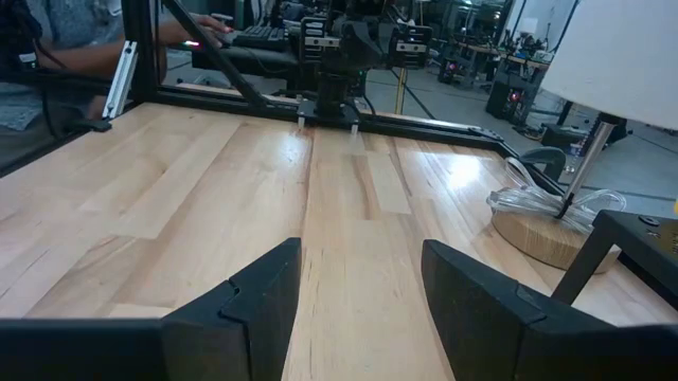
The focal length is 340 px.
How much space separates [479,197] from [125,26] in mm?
666

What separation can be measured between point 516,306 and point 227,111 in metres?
0.690

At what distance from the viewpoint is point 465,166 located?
24.57 inches

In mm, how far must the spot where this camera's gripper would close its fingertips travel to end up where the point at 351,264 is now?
232

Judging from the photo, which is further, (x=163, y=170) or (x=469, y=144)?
(x=469, y=144)

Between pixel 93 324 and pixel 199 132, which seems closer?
pixel 93 324

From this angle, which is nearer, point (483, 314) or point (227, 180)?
point (483, 314)

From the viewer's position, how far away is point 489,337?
2.70 inches

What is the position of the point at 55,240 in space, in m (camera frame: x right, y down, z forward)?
(-0.249, 0.043, 0.300)

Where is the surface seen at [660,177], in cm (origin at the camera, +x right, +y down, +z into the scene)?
(326.0, -15.1, 341.1)

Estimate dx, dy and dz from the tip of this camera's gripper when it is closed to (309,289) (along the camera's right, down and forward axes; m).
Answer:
(-0.034, 0.066, 0.188)

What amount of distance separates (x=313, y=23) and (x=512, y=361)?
473 mm

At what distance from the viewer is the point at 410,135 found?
0.712 m

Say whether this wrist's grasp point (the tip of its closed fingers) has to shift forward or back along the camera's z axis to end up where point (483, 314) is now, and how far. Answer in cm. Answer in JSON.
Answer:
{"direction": "back", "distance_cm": 3.9}

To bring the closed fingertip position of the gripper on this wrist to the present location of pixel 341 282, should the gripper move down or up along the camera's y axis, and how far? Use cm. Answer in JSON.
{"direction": "down", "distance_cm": 6.3}

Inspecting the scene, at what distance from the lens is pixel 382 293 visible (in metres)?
0.305

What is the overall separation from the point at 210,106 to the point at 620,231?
66.6 cm

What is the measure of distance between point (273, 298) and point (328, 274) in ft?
0.825

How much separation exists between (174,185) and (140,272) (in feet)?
0.497

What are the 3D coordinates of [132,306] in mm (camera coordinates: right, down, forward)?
(-152, 85, 254)

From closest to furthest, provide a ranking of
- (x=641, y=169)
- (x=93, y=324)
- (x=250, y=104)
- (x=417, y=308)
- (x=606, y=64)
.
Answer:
(x=93, y=324)
(x=417, y=308)
(x=606, y=64)
(x=250, y=104)
(x=641, y=169)

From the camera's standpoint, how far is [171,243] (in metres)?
0.321

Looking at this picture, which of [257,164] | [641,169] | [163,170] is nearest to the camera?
[163,170]

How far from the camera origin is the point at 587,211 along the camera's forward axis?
0.388 metres

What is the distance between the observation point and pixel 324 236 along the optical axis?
1.206 ft

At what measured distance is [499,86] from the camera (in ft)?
15.457

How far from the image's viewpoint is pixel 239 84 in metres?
0.648
